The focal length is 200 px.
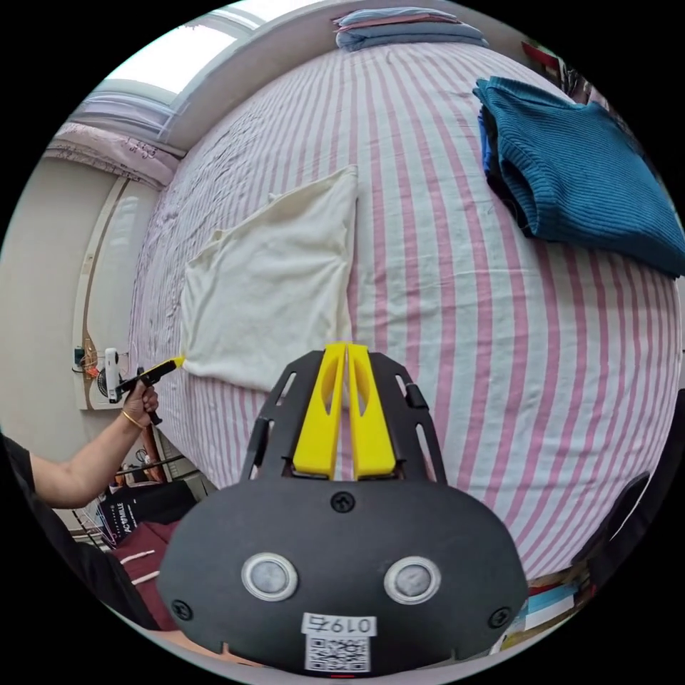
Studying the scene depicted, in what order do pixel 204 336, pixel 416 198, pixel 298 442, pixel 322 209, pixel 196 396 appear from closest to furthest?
pixel 298 442
pixel 416 198
pixel 322 209
pixel 204 336
pixel 196 396

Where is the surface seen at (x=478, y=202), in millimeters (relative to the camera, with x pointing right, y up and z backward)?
(137, 150, -146)

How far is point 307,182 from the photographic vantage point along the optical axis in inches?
9.85

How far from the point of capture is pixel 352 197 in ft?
0.64

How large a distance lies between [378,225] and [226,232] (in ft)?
1.12

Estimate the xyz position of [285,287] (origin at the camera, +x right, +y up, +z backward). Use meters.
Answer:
(-0.082, 0.083, -0.261)

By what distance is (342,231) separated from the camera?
204 mm

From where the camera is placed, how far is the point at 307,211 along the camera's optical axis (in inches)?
9.27

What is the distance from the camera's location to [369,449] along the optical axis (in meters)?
0.06

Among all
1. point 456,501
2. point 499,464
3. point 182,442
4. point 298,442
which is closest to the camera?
point 456,501

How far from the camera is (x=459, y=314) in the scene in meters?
0.16

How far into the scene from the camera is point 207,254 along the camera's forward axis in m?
0.36

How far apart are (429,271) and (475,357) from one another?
9.0cm

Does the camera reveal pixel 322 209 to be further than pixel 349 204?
Yes

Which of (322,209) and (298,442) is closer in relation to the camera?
(298,442)

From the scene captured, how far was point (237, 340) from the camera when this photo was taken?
29.6 cm

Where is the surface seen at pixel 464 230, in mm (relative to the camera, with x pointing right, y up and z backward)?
(117, 115, -156)

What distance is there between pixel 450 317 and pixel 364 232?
0.13 m

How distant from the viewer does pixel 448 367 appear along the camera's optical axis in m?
0.17

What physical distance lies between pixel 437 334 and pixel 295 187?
1.029 ft

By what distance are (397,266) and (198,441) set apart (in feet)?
1.98

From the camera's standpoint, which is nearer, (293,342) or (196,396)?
(293,342)
